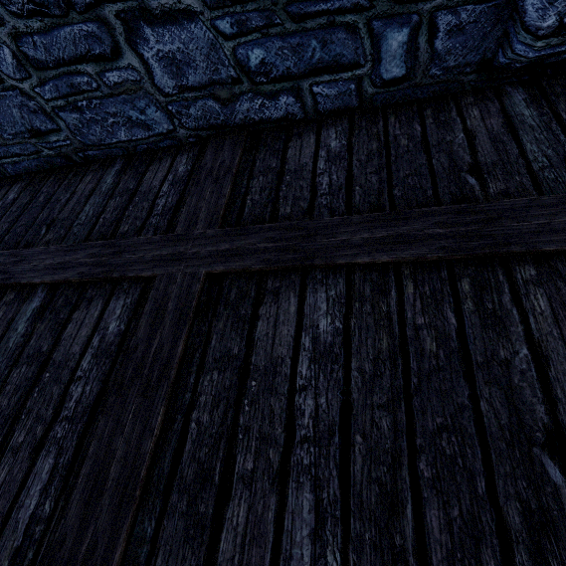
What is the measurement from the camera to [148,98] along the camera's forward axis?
243cm

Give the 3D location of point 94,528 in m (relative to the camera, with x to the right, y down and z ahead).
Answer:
(-0.71, 0.93, 1.21)

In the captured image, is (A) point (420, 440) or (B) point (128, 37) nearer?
(A) point (420, 440)

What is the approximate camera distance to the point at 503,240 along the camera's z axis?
4.58 feet

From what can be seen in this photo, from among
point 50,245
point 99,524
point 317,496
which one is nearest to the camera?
point 317,496

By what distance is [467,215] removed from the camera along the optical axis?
1518 mm

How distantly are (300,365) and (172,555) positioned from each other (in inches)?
31.6

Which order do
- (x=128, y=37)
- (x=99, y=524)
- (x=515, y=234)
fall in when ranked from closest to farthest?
(x=99, y=524)
(x=515, y=234)
(x=128, y=37)

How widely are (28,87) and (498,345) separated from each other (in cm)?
349

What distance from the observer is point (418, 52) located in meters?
1.95

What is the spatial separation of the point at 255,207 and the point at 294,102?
0.91 meters

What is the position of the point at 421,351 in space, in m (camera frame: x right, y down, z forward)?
(0.56, 0.28, 1.27)

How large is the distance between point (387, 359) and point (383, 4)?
6.38 ft

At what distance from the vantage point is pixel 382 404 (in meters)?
1.20

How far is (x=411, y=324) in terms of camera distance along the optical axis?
134cm

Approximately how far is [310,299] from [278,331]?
0.22 meters

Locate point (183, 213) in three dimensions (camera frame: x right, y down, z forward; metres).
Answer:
(-0.66, -0.46, 2.13)

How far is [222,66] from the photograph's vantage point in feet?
7.11

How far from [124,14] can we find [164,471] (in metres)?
2.56

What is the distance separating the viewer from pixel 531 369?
1.13m

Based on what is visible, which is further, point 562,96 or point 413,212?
point 562,96

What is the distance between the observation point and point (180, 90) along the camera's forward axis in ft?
7.68
